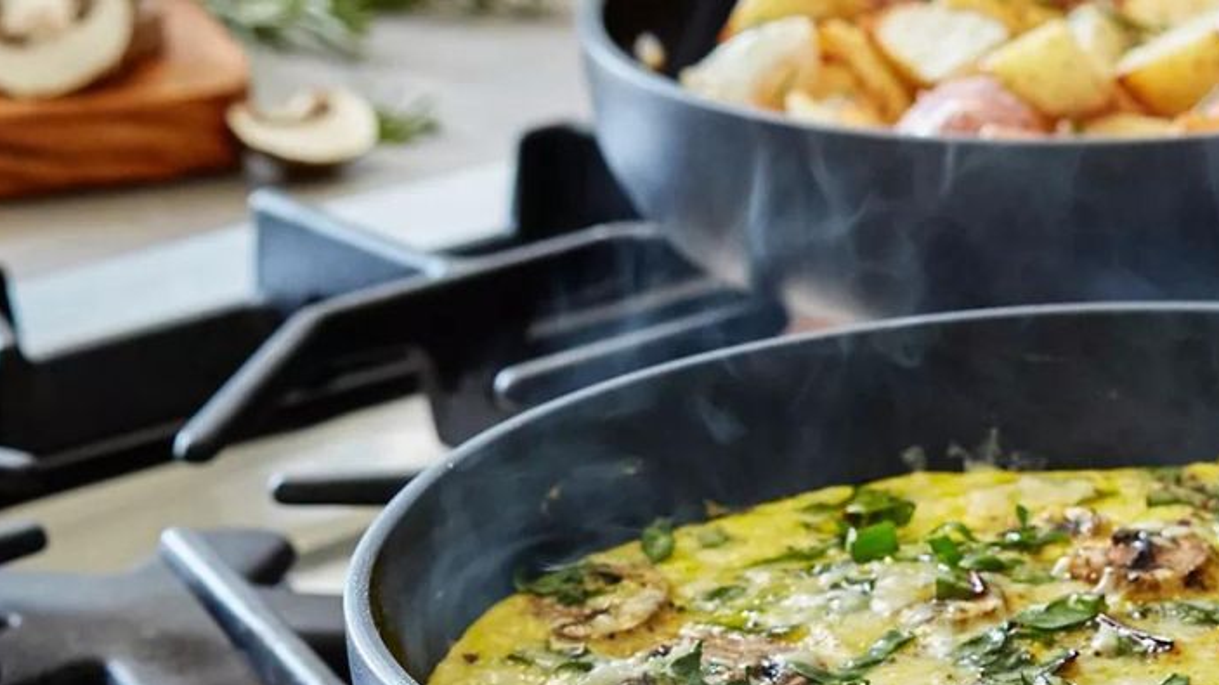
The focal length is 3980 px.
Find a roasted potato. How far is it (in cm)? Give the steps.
Position in the image: (1051, 71)
Endpoints: (994, 51), (1114, 96)
Span in pixels = sqrt((1114 - 994)^2 + (96 - 51)^2) = 128 px
Actual span: about 2.8 cm
Depth = focal length * actual span / span in pixels = 3980 * 2.8 / 128 = 87.1 cm
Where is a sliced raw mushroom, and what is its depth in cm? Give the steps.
Position in the image: (309, 127)
Endpoints: (229, 127), (377, 127)
Span in pixels = 377 - 229 = 148 px
Actual span: about 4.0 cm
Depth = focal length * actual span / span in pixels = 3980 * 4.0 / 148 = 107.6 cm
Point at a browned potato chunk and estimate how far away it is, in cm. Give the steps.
Position in the image: (758, 63)
Endpoints: (684, 85), (819, 42)
Span in pixels = sqrt((819 - 684)^2 + (85 - 42)^2) = 142 px
Actual span: about 3.2 cm
Depth = focal length * actual span / span in pixels = 3980 * 3.2 / 142 = 89.7 cm
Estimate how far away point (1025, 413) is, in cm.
76.6
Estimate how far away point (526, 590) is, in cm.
72.8
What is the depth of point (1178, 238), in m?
0.81
